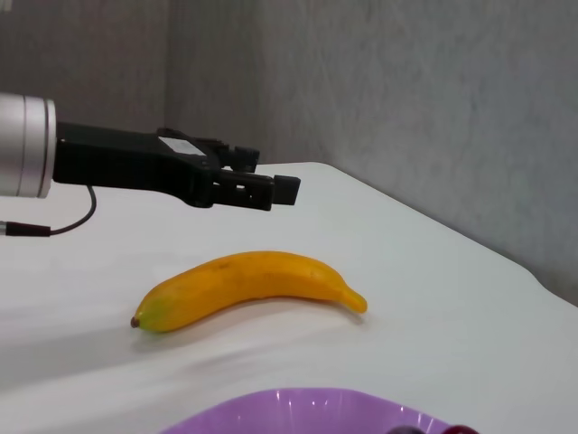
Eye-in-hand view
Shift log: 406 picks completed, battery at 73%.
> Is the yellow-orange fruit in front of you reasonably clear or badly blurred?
Reasonably clear
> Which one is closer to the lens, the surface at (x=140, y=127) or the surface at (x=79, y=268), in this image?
the surface at (x=79, y=268)
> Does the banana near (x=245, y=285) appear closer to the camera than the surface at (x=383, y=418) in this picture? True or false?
false
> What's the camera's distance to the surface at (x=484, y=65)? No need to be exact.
25 inches
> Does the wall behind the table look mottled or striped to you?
Mottled
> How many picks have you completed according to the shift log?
406 picks
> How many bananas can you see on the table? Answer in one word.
One
